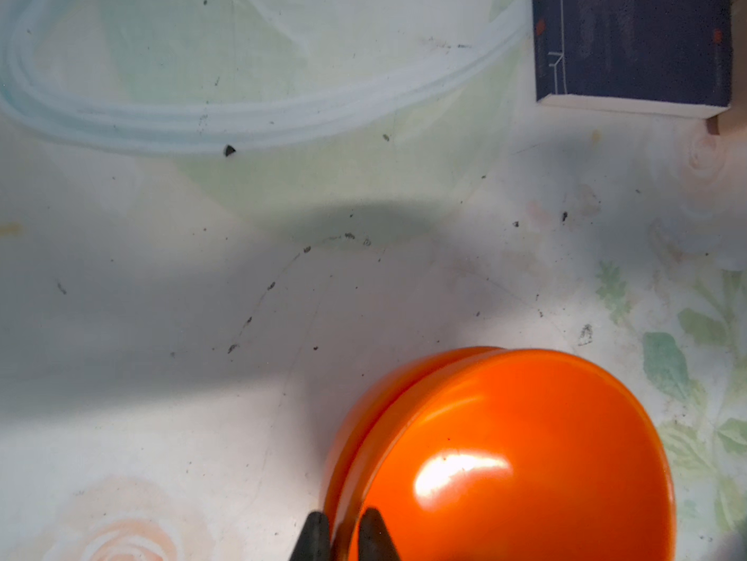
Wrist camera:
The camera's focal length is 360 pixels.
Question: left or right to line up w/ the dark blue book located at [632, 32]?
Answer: Right.

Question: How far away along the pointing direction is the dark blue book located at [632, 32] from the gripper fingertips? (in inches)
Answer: 7.0 inches.

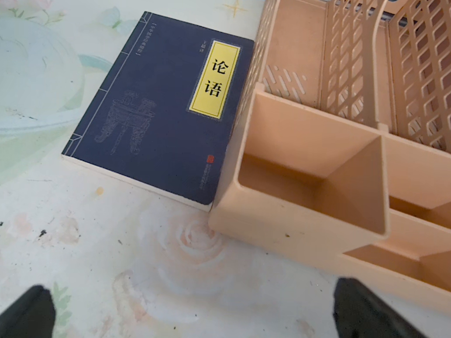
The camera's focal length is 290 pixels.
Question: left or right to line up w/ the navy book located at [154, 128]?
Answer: Left.

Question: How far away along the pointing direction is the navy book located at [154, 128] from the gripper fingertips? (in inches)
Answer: 7.0 inches.

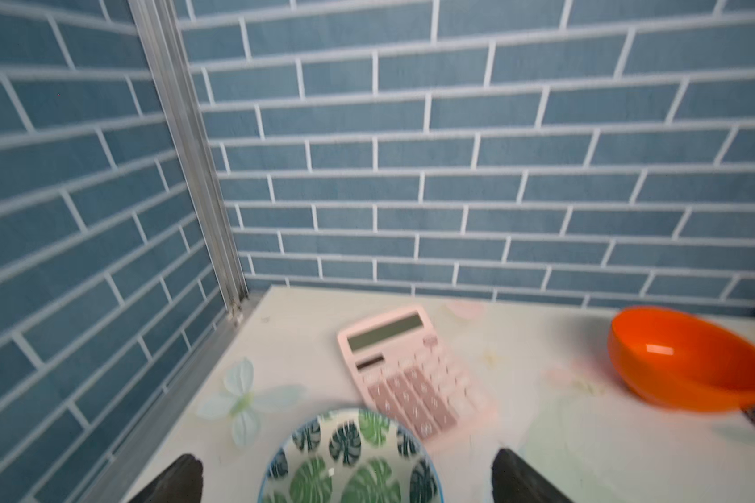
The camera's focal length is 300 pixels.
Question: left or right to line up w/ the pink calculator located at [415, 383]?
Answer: Right.

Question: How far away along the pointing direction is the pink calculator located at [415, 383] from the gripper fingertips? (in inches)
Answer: 6.7 inches.

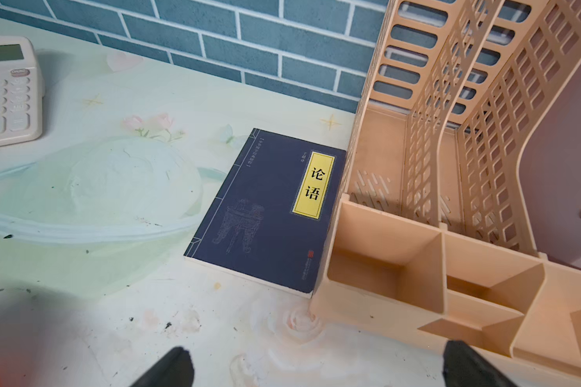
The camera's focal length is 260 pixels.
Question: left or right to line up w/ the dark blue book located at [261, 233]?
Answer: Left.

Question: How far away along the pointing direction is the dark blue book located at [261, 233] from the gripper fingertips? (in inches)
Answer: 7.0 inches.

